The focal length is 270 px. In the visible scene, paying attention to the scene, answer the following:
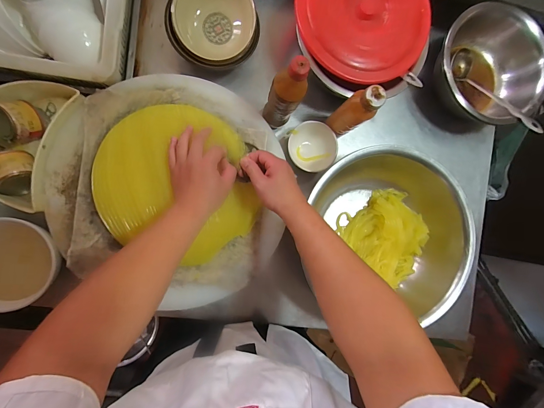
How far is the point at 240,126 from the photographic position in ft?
1.80

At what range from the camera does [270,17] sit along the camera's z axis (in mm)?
606

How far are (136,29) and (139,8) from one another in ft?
0.16

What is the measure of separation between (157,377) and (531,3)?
4.012ft

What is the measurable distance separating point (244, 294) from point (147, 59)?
0.57 meters

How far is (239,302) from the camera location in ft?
2.07

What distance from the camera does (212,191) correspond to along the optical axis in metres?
0.45

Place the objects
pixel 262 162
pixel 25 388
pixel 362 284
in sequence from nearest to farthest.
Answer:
pixel 25 388 < pixel 362 284 < pixel 262 162

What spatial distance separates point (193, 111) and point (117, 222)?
24.5 centimetres

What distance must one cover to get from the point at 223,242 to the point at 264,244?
0.09 meters

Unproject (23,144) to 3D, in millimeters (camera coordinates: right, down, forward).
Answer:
(-498, -118, 532)

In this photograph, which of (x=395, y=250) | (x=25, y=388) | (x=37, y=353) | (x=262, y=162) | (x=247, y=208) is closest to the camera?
(x=25, y=388)

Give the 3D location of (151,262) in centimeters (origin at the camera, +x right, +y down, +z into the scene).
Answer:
(-15.7, 7.6, 34.6)

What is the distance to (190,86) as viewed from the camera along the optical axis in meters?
0.54

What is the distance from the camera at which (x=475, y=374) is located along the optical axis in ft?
5.91

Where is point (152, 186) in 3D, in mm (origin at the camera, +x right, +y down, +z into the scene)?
(-214, -31, 477)

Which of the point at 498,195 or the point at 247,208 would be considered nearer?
the point at 247,208

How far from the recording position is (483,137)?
2.383 ft

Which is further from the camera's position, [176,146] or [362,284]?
[176,146]

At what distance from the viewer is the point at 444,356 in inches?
57.67

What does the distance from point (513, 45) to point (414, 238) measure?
495 mm

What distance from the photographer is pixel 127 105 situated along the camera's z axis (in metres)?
0.51

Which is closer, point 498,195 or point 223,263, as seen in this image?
point 223,263
